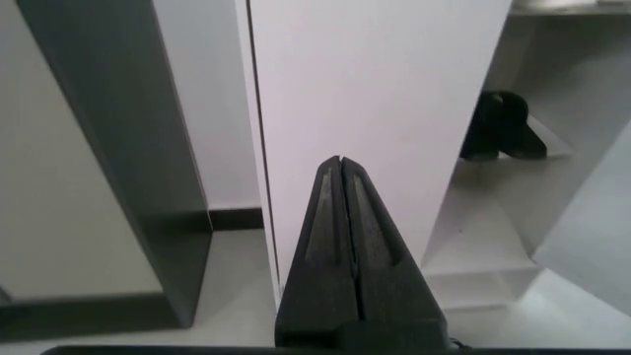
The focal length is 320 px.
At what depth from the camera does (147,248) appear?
505mm

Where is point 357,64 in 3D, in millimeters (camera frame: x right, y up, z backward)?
(48, 129, -353)

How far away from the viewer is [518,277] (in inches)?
26.31

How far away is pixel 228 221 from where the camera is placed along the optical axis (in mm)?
856

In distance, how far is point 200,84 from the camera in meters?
0.633

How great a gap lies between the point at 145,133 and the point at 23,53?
201 mm

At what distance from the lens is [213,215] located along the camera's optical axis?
2.761 ft

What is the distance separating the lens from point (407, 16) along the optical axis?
32.3 cm

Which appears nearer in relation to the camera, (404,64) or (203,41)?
(404,64)

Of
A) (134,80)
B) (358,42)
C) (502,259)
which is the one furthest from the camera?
(502,259)

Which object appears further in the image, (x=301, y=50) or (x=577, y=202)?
(x=577, y=202)

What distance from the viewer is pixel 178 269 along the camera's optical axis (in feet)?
2.040

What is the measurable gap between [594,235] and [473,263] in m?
0.197

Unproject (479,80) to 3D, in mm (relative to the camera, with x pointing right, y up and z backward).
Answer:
(192, 117, -367)

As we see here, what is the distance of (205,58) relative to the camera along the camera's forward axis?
0.603 m

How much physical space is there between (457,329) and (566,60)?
562mm

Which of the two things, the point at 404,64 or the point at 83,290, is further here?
the point at 83,290

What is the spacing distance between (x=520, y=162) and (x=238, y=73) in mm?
604

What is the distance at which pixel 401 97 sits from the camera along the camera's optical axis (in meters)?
0.381

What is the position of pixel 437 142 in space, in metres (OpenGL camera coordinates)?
(0.163, 0.052, -0.422)

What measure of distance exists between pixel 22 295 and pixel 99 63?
0.437m

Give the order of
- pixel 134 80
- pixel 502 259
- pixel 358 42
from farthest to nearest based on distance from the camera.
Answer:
pixel 502 259
pixel 134 80
pixel 358 42

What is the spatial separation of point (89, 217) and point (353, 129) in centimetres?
39.1
